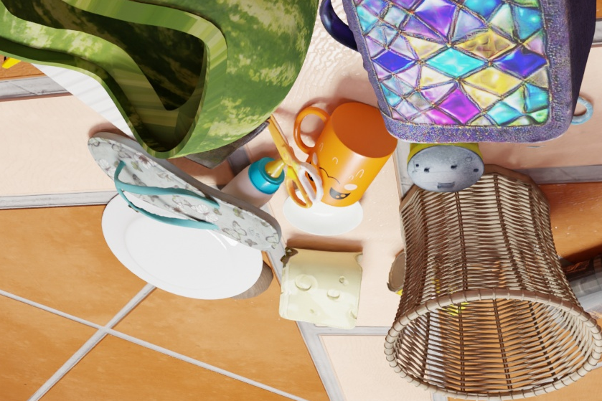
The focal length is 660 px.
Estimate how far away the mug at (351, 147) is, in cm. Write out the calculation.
Edge pixels: (345, 102), (345, 206)
Real span parallel to the image plane: about 11.7 cm
Apparent span = 206 - 102 = 104 px
Distance = focal length * real span / apparent span = 660 * 11.7 / 104 = 74.2 cm
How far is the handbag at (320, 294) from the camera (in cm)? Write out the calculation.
Edge pixels: (280, 289), (360, 288)
Real span parallel to the image plane: about 11.6 cm
Apparent span = sqrt((360 - 280)^2 + (289 - 288)^2) = 80 px
Distance = focal length * real span / apparent span = 660 * 11.6 / 80 = 95.7 cm
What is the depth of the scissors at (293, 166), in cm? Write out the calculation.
Edge pixels: (271, 114), (311, 205)
Real span parallel to the image plane: about 11.2 cm
Apparent span = sqrt((311 - 271)^2 + (205 - 114)^2) = 99 px
Distance = focal length * real span / apparent span = 660 * 11.2 / 99 = 74.7 cm
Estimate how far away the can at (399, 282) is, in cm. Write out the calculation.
Edge pixels: (392, 262), (456, 314)
Real span parallel to the image plane: about 11.7 cm
Apparent span = sqrt((456 - 392)^2 + (314 - 262)^2) = 82 px
Distance = focal length * real span / apparent span = 660 * 11.7 / 82 = 94.2 cm
